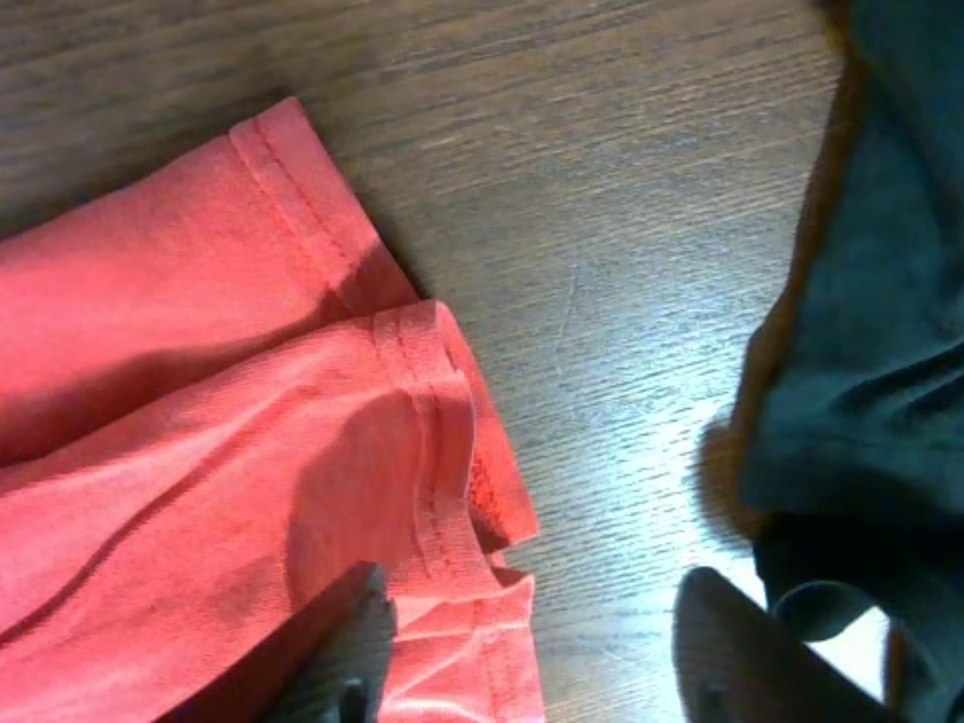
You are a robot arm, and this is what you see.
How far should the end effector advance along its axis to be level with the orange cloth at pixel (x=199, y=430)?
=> 4.8 cm
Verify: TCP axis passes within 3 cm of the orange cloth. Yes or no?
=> no
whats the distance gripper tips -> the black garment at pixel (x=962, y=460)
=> 14.5 cm
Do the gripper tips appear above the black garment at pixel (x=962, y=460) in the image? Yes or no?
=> no
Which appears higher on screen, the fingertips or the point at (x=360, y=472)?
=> the point at (x=360, y=472)
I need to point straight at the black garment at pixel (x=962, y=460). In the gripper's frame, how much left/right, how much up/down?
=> right: 11.9 cm / down: 2.8 cm
